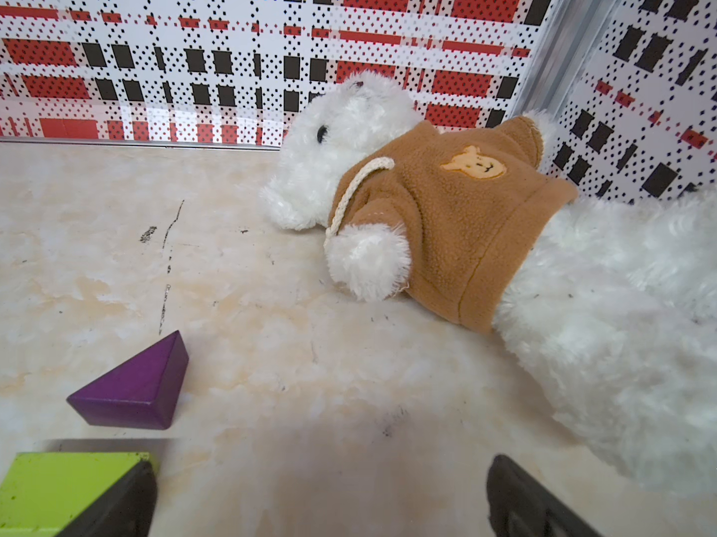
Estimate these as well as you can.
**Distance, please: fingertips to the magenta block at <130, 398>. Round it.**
approx 11 centimetres

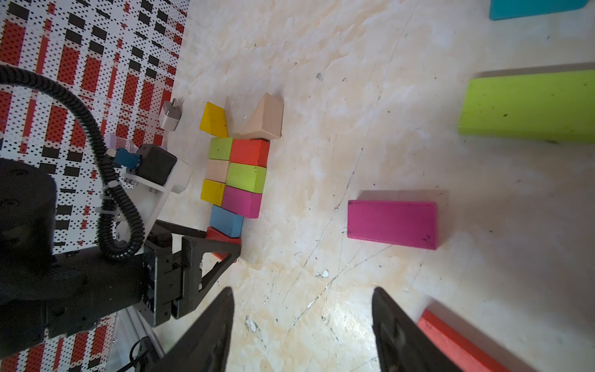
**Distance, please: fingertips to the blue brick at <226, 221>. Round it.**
approx 20 centimetres

